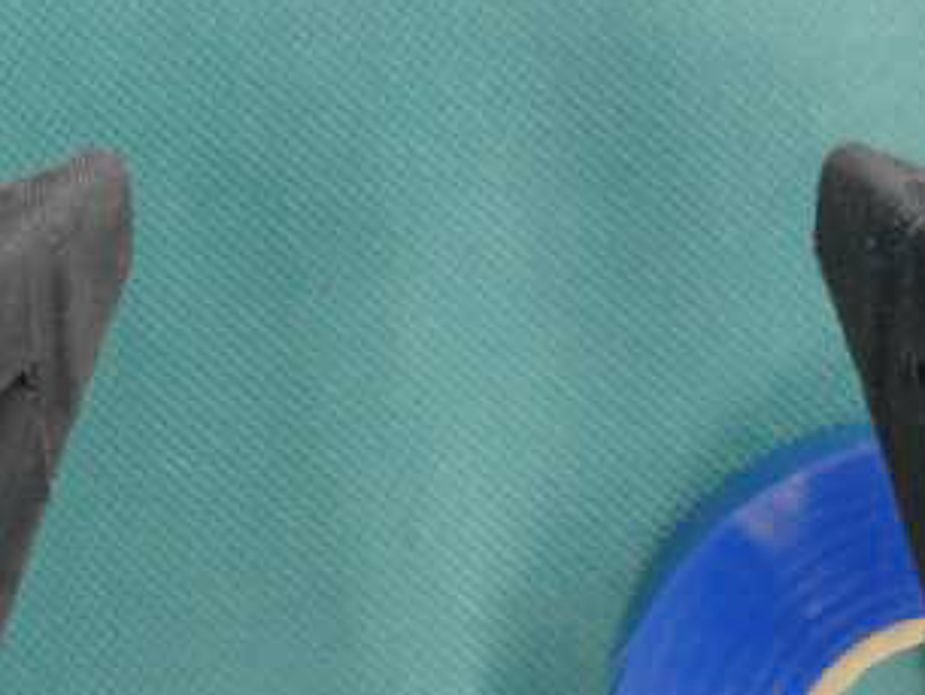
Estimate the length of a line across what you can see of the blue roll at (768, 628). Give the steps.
True size ~ 2.3 cm
Endpoints: (676, 540), (836, 693)
Size in the image = sqrt((836 - 676)**2 + (693 - 540)**2) = 221 px
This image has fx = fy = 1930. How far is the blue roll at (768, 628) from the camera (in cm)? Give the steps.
Distance from the camera = focal length * true size / size in the image = 1930 * 2.3 / 221 = 20.1 cm
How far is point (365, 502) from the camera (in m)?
0.227
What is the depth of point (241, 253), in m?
0.229
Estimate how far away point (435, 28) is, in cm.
22.9
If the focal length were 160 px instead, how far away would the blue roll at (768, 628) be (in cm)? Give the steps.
Distance from the camera = focal length * true size / size in the image = 160 * 2.3 / 221 = 1.7 cm
